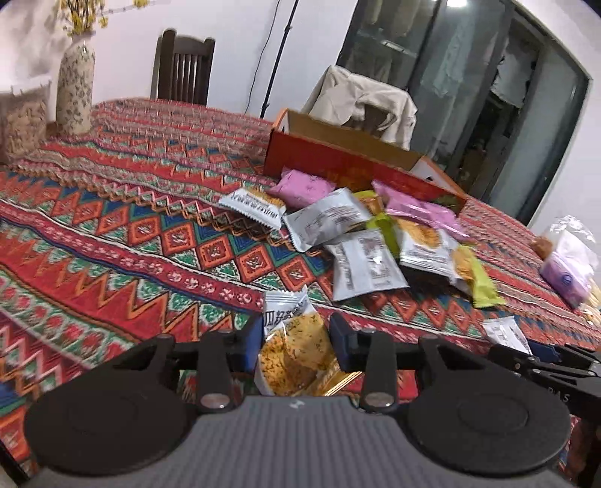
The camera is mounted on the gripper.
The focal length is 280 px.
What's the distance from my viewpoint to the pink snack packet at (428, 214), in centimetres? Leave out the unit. 32.6
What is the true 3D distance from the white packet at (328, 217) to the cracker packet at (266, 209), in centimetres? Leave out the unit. 6.2
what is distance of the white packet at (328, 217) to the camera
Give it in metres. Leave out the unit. 0.272
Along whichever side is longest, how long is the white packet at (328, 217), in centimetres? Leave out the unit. 8.0
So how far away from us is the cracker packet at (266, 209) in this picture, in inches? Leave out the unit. 10.7
